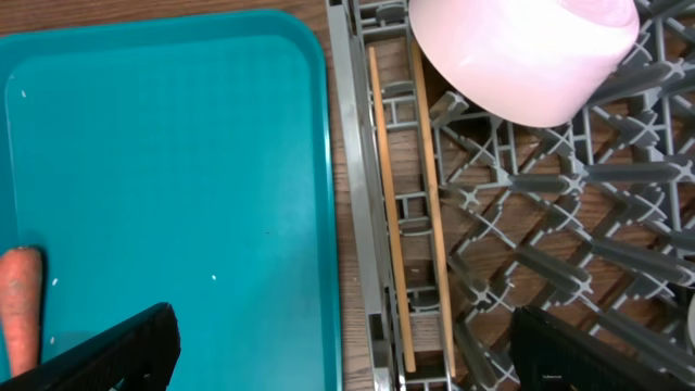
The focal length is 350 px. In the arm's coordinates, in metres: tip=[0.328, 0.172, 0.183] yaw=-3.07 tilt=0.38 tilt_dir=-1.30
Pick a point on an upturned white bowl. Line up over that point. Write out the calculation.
Upturned white bowl: at (521, 54)
Going straight down, the gripper lands at: (358, 252)
Error right in the picture ~ 0.074 m
Error up in the picture ~ 0.094 m
Picture right, in the arm's axes = (cos(yaw), sin(yaw)) = (cos(-3.07), sin(-3.07)) = (-0.997, -0.072)
Picture up, in the arm's axes = (-sin(yaw), cos(yaw)) = (0.072, -0.997)
Move = error right * picture right + error up * picture up = 0.074 * (-0.997, -0.072) + 0.094 * (0.072, -0.997) = (-0.067, -0.099) m
New position = tip + move = (0.328, 0.172) + (-0.067, -0.099) = (0.261, 0.073) m
Distance to move = sqrt((-0.067)**2 + (-0.099)**2) = 0.120 m
Lined up before the move (within 0.02 m)? 0.120 >= 0.02, so no
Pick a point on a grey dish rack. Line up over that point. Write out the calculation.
Grey dish rack: at (556, 270)
Going straight down, the gripper lands at: (358, 252)
Error right in the picture ~ 0.111 m
Error up in the picture ~ -0.013 m
Picture right, in the arm's axes = (cos(yaw), sin(yaw)) = (cos(-3.07), sin(-3.07)) = (-0.997, -0.072)
Picture up, in the arm's axes = (-sin(yaw), cos(yaw)) = (0.072, -0.997)
Move = error right * picture right + error up * picture up = 0.111 * (-0.997, -0.072) + (-0.013) * (0.072, -0.997) = (-0.112, 0.005) m
New position = tip + move = (0.328, 0.172) + (-0.112, 0.005) = (0.216, 0.177) m
Distance to move = sqrt((-0.112)**2 + 0.005**2) = 0.112 m
Lined up before the move (within 0.02 m)? 0.112 >= 0.02, so no
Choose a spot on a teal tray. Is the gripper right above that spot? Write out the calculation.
Teal tray: at (163, 163)
Going straight down, the gripper lands at: (358, 252)
Error right in the picture ~ -0.169 m
Error up in the picture ~ 0.049 m
Picture right, in the arm's axes = (cos(yaw), sin(yaw)) = (cos(-3.07), sin(-3.07)) = (-0.997, -0.072)
Picture up, in the arm's axes = (-sin(yaw), cos(yaw)) = (0.072, -0.997)
Move = error right * picture right + error up * picture up = -0.169 * (-0.997, -0.072) + 0.049 * (0.072, -0.997) = (0.172, -0.037) m
New position = tip + move = (0.328, 0.172) + (0.172, -0.037) = (0.500, 0.135) m
Distance to move = sqrt(0.172**2 + (-0.037)**2) = 0.176 m
Lined up (within 0.02 m)? 0.176 >= 0.02, so no
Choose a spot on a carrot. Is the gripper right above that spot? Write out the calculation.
Carrot: at (20, 310)
Going straight down, the gripper lands at: (358, 252)
Error right in the picture ~ -0.286 m
Error up in the picture ~ -0.075 m
Picture right, in the arm's axes = (cos(yaw), sin(yaw)) = (cos(-3.07), sin(-3.07)) = (-0.997, -0.072)
Picture up, in the arm's axes = (-sin(yaw), cos(yaw)) = (0.072, -0.997)
Move = error right * picture right + error up * picture up = -0.286 * (-0.997, -0.072) + (-0.075) * (0.072, -0.997) = (0.280, 0.095) m
New position = tip + move = (0.328, 0.172) + (0.280, 0.095) = (0.608, 0.267) m
Distance to move = sqrt(0.280**2 + 0.095**2) = 0.296 m
Lined up (within 0.02 m)? 0.296 >= 0.02, so no
